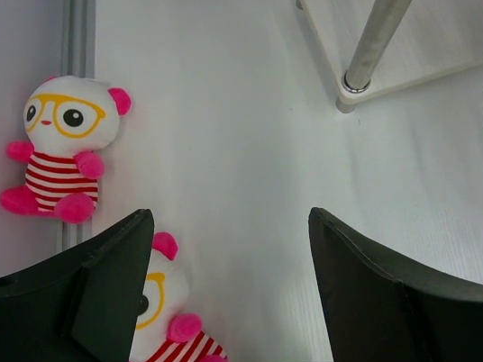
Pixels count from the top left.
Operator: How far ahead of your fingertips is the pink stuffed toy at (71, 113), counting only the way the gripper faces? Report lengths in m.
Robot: 0.226
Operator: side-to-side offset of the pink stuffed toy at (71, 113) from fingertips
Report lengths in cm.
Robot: 18.1 left
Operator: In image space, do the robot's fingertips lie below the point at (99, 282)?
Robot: no
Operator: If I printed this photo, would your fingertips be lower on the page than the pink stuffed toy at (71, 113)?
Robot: yes
